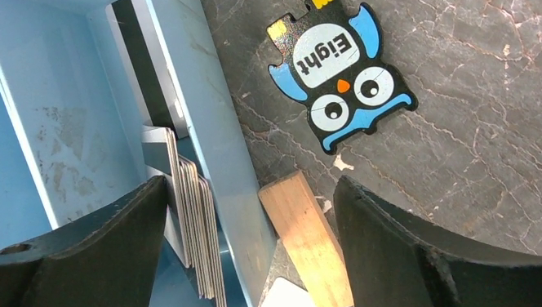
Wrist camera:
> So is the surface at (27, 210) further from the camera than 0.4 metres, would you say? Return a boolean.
False
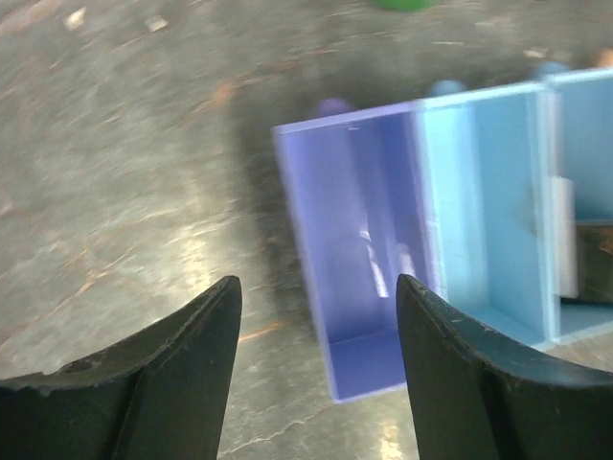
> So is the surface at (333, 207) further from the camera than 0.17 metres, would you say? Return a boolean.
True
